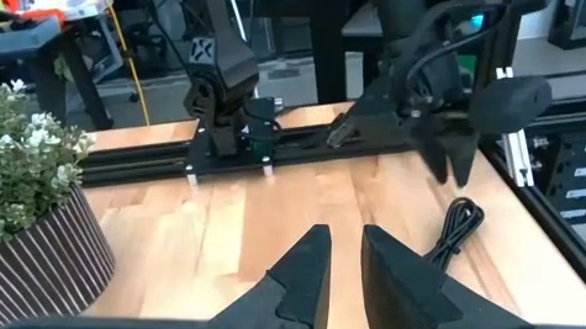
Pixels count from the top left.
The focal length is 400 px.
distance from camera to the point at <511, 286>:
36.5 centimetres
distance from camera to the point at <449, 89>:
35.0 centimetres
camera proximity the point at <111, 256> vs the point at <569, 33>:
the point at <111, 256>
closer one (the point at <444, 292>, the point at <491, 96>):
the point at <444, 292>
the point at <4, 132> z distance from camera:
32.1 centimetres
